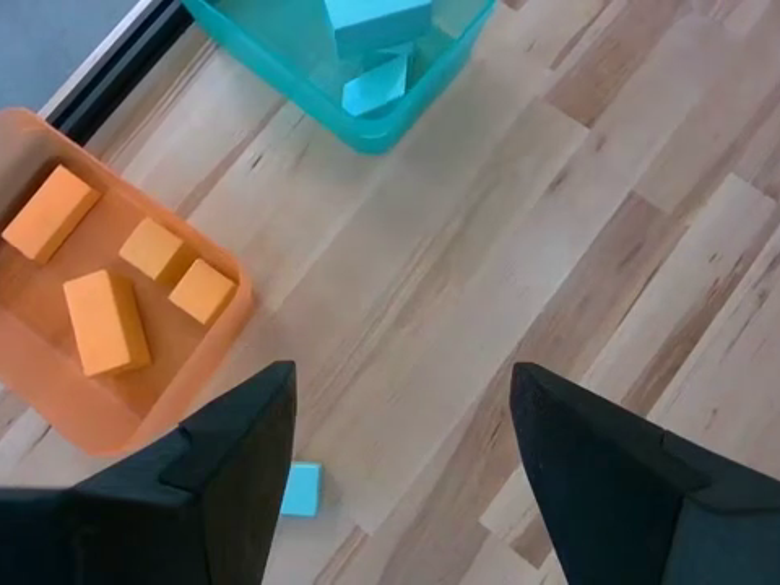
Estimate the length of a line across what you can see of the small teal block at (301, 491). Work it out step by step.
True span ≈ 3.2 cm
Edge pixels: (298, 516), (305, 461)
Span in pixels = √((305 - 298)² + (516 - 461)²) = 55 px
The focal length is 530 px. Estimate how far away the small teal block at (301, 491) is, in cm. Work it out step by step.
Distance from the camera = focal length × true span / span in pixels = 530 × 3.2 / 55 = 30.8 cm
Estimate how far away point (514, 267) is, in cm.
33.6
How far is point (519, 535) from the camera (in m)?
0.311
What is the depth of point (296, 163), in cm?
35.6
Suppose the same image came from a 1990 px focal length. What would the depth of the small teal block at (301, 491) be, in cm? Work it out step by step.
Distance from the camera = focal length × true span / span in pixels = 1990 × 3.2 / 55 = 115.8 cm
